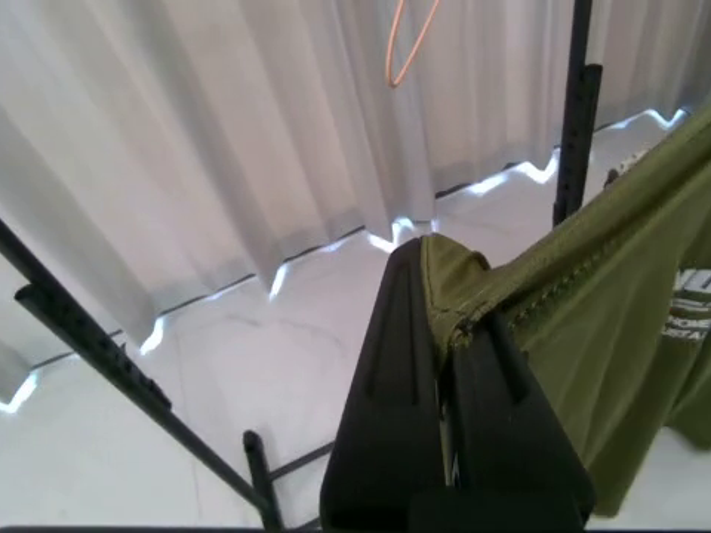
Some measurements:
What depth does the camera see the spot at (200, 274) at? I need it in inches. The spot at (200, 274) sits about 58.0 in away.
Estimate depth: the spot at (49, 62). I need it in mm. About 1014 mm from the camera.
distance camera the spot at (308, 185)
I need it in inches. It's 55.7 in away.
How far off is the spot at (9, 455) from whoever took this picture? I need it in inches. About 50.5 in from the camera.
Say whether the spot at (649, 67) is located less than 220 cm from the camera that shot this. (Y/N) Y
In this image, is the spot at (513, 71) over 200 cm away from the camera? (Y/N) N
